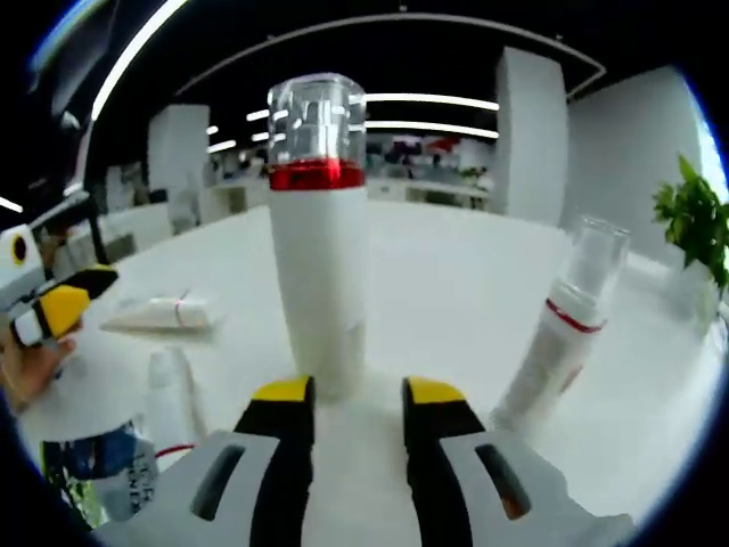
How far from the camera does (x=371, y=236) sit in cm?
46.2

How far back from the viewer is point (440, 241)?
1.465 feet

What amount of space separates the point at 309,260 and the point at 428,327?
13.9 centimetres

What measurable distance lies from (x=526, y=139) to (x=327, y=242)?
9.385 feet

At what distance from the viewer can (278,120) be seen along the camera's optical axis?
0.085 metres

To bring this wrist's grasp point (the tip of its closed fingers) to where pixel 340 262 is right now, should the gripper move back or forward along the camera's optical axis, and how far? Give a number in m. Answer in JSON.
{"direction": "back", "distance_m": 0.023}

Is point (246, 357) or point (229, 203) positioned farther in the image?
point (229, 203)

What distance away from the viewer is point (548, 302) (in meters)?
0.080

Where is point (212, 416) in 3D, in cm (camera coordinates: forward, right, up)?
(11.0, -9.2, -8.8)

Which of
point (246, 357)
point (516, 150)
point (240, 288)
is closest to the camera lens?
point (246, 357)

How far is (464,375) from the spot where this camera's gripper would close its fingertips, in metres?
0.066

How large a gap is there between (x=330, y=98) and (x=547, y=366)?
0.483 feet

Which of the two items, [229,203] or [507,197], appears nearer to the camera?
[507,197]

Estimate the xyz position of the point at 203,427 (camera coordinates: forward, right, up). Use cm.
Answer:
(10.2, -9.6, -9.4)

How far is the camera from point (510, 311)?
0.724ft

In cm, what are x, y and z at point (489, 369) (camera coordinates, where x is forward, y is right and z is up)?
(15.1, 9.4, -7.0)

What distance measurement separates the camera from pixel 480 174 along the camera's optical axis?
11.800ft

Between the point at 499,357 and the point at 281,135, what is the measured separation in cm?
20.4

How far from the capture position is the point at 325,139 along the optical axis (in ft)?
0.286

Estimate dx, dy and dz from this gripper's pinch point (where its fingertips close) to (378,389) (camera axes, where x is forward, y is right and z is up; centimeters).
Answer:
(1.4, 0.0, -1.7)

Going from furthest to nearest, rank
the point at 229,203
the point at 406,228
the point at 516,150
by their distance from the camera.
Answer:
the point at 229,203
the point at 516,150
the point at 406,228

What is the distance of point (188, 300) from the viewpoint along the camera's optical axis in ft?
0.582

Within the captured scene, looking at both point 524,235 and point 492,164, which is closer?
point 524,235

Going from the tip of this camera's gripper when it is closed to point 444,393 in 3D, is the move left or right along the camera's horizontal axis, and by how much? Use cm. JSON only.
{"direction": "right", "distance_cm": 2.2}

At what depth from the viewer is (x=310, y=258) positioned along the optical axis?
4.00 inches

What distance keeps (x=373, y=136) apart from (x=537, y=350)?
4.586 m

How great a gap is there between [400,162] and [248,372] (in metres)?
4.403
